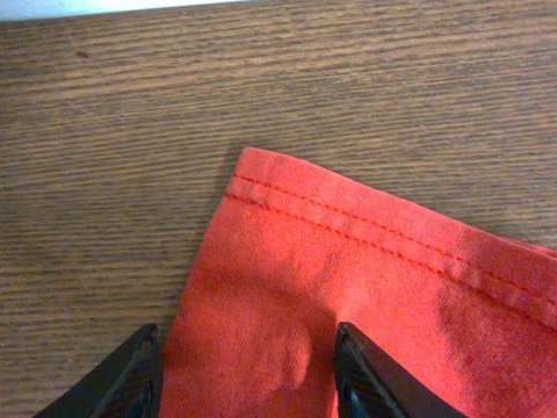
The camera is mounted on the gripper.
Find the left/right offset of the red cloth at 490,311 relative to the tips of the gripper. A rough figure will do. Around 0.06 metres to the right.
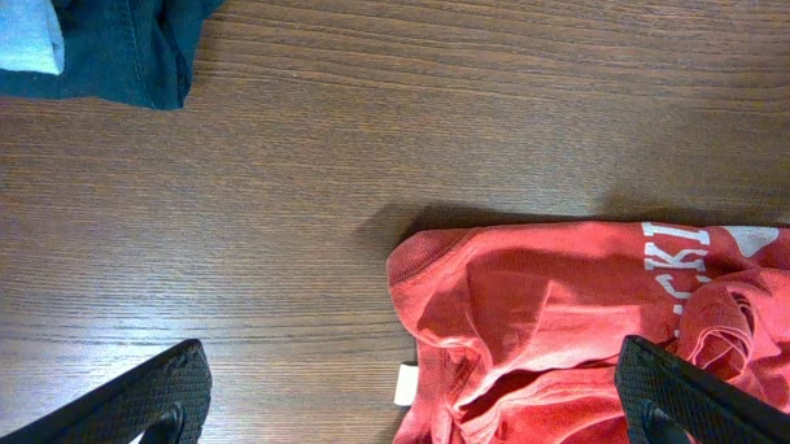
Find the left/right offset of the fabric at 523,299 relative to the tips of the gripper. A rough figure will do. Around 0.06 metres to the right.
